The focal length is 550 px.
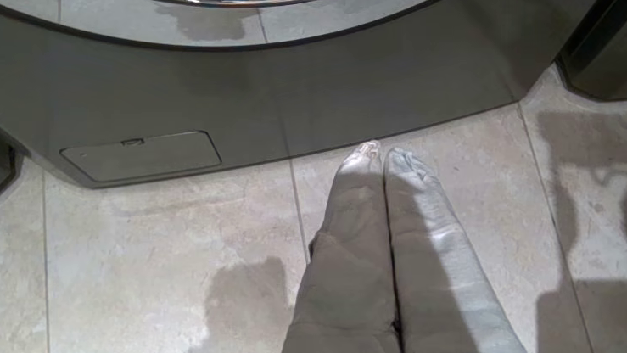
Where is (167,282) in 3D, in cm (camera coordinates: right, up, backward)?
(-18.4, -13.4, -71.1)

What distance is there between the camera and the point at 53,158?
0.62 m

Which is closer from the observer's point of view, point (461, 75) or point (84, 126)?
point (84, 126)

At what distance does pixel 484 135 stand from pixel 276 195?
29.9 centimetres

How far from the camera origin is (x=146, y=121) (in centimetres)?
57.7

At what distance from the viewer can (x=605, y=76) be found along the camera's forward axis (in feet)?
2.37

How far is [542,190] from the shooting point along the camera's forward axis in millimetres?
743

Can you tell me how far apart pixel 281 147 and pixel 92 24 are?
0.33 meters

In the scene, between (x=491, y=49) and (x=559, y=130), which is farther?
(x=559, y=130)

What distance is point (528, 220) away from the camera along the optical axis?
73.0cm

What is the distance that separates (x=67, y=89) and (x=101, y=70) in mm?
45

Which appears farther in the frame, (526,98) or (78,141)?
(526,98)

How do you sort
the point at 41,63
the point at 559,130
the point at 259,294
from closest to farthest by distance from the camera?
1. the point at 41,63
2. the point at 259,294
3. the point at 559,130

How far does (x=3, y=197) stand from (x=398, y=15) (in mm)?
573

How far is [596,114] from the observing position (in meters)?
0.78

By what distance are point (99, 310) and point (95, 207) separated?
0.13 meters

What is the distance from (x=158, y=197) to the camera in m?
0.75

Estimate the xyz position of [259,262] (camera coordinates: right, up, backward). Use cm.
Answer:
(-6.9, -11.1, -71.8)

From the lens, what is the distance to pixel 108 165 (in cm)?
66.5

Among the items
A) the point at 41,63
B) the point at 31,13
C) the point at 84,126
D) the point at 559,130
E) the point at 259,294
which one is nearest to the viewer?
the point at 31,13

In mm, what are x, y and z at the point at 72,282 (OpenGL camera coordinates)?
(-305, -135, -713)

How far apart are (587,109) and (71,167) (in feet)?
2.24

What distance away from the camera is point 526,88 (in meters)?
0.72
